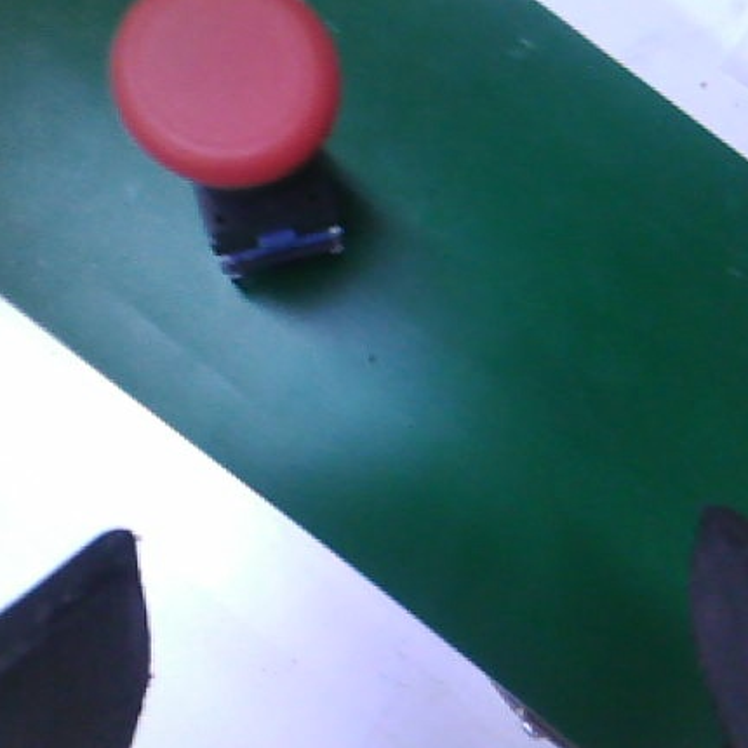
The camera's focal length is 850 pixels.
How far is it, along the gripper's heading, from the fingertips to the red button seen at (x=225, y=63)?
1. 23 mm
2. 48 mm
2
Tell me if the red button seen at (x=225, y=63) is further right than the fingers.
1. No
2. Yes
1
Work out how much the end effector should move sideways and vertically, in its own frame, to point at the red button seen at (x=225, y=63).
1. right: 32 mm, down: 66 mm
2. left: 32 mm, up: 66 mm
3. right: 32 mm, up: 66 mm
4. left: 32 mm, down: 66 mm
2
